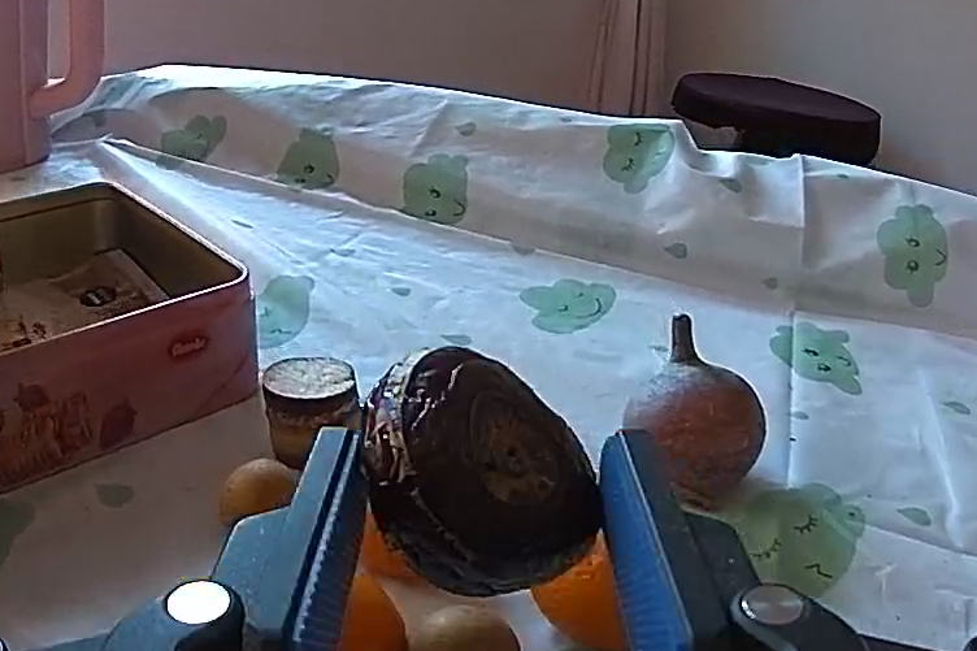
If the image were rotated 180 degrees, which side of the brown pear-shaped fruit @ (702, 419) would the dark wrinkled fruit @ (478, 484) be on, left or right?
right
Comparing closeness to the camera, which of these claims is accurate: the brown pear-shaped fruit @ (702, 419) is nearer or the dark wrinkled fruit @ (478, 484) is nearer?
the dark wrinkled fruit is nearer
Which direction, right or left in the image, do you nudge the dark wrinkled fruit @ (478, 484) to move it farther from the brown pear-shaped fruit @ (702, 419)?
left
